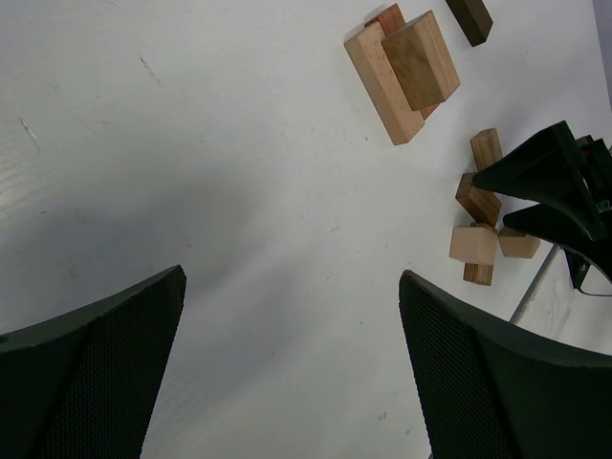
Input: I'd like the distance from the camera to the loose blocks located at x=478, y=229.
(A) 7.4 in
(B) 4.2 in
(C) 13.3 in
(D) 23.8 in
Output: C
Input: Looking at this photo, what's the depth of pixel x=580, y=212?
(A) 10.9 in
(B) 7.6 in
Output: A
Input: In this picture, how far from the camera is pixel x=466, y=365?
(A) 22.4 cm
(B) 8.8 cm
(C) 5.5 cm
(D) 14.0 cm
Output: B
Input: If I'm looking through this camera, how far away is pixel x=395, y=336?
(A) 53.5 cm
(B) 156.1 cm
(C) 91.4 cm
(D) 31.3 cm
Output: D
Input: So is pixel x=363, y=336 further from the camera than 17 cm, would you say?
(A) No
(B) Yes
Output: B
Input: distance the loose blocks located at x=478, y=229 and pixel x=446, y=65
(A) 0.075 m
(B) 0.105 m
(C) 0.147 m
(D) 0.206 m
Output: C
